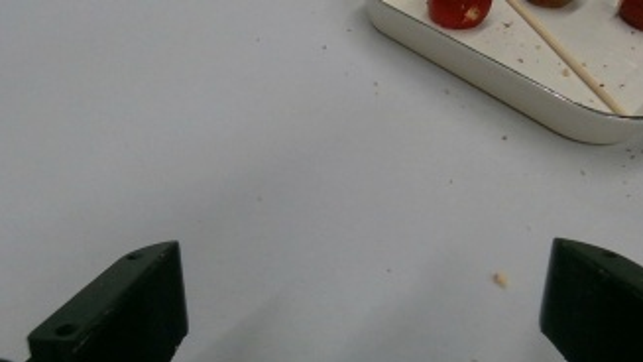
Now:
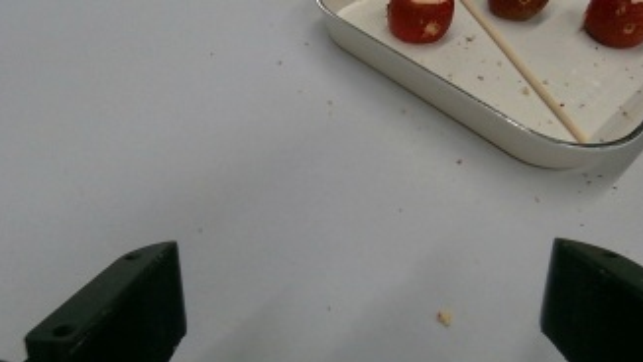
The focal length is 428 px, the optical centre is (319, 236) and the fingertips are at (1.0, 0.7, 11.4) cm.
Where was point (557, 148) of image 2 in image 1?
[603, 121]
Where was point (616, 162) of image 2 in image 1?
out of view
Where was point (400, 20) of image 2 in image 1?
[440, 6]
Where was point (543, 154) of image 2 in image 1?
[588, 128]
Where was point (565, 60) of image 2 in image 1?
[602, 43]
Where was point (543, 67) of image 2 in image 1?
[581, 50]
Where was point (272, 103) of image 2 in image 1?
[319, 84]
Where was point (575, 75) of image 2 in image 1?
[612, 58]
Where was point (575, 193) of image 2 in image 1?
[619, 167]
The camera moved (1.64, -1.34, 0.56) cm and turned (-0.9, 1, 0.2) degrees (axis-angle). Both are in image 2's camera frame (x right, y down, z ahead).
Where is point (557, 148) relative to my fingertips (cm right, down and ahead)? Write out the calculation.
In image 1: (603, 121)
Lens distortion: small
With the camera's turn undone = (603, 121) rotated by (0.9, -1, -0.2) degrees = (593, 114)
Parallax in x = 593 − 557 = 36 px
Pixels from centre = 593 − 319 = 274 px
Depth = (focal length × move right − pixels from centre × move ahead) / parallax = (428 × 1.64 − 274 × 0.56) / 36 = (701.92 − 153.44) / 36 = 548.48 / 36 = 15.2 cm
Right of the camera = (x − centre x) × depth / focal length = (557 − 319) × 15.2 / 428 = 8.5 cm
Down from the camera = (y − centre y) × depth / focal length = (148 − 236) × 15.2 / 428 = -3.1 cm
From the fingertips = (right, down, depth) − fingertips = (8.5, -3.1, 15.2) − (1.0, 0.7, 11.4) = (7.5, -3.8, 3.8) cm
Between the fingers? no
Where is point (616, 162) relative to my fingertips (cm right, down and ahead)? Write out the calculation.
In image 1: out of view, so can't triangulate
Depth ≈ 16.4 cm
Right of the camera = (x − centre x) × depth / focal length = (616 − 319) × 16.4 / 428 = 11.4 cm
Down from the camera = (y − centre y) × depth / focal length = (162 − 236) × 16.4 / 428 = -2.8 cm
From the fingertips = (right, down, depth) − fingertips = (11.4, -2.8, 16.4) − (1.0, 0.7, 11.4) = (10.4, -3.5, 5.0) cm
Between the fingers? no
